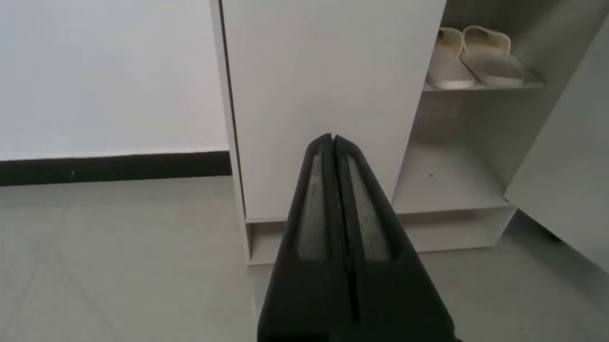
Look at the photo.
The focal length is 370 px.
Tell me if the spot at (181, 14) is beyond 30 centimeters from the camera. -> Yes
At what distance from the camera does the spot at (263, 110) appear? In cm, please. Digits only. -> 48.3
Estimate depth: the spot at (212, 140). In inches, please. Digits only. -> 34.6
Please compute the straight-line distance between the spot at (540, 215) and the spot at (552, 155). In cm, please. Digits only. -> 11.9
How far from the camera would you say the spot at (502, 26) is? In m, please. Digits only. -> 0.728
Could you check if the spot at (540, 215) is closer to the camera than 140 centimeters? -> Yes
